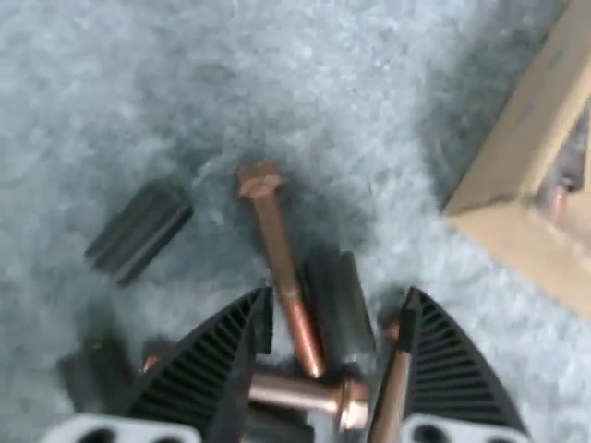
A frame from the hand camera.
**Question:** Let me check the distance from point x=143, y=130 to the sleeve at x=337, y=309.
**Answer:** 9.5 cm

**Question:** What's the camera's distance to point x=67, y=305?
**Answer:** 14.2 cm

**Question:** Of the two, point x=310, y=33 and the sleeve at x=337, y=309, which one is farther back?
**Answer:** Point x=310, y=33

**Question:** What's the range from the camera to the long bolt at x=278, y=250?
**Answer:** 14.6 cm

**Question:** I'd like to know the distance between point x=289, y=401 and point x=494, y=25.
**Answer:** 17.4 cm

